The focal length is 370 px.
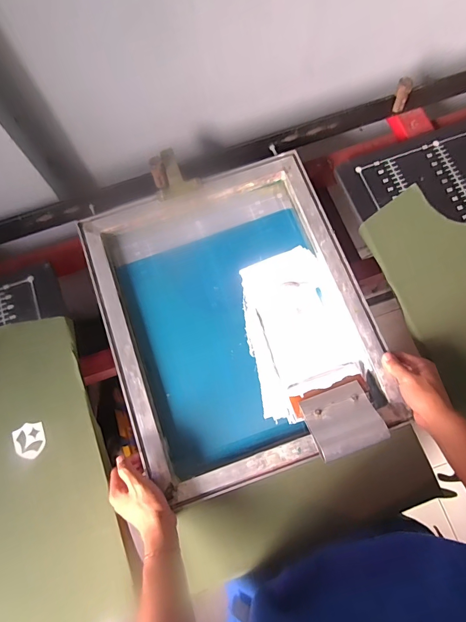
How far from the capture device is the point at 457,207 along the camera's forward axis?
2.221 feet

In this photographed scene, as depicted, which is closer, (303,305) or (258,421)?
(258,421)

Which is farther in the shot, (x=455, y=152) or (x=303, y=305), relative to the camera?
(x=455, y=152)

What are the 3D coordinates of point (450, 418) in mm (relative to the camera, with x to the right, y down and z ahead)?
(282, 141, 458)

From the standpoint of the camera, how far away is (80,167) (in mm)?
745

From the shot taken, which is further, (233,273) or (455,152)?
(455,152)

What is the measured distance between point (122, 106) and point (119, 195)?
7.26 inches

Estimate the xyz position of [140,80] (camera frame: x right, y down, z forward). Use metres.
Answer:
(-0.157, -0.383, 0.675)

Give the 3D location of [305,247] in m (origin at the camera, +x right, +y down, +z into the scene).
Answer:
(0.129, -0.106, 0.666)

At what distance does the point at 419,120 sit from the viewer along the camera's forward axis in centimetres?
75.6

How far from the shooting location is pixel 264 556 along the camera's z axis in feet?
1.691

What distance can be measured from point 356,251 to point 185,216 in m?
0.357

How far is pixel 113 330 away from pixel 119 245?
0.542ft

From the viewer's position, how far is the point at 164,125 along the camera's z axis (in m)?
0.749

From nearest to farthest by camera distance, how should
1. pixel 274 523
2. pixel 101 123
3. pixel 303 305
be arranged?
pixel 274 523 < pixel 303 305 < pixel 101 123

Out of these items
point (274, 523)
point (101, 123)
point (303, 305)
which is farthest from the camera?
point (101, 123)

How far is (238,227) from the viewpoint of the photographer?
691 millimetres

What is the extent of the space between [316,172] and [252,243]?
0.238m

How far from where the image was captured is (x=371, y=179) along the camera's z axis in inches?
27.82

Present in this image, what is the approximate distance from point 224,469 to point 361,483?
21.0cm

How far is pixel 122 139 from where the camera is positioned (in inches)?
29.28

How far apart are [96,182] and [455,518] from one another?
929mm

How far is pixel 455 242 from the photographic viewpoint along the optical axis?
0.653 m
